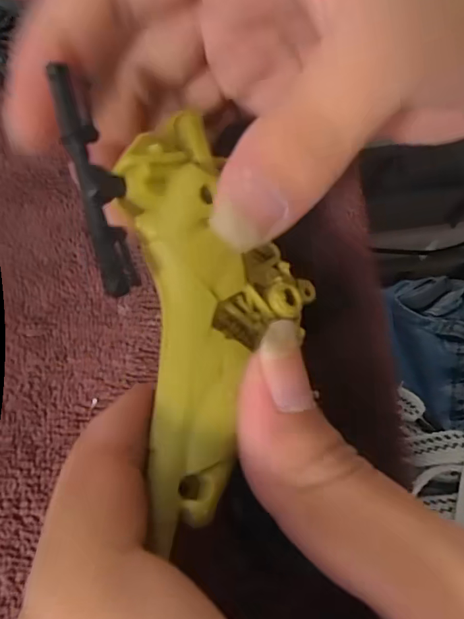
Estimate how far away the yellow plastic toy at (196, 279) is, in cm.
10.0
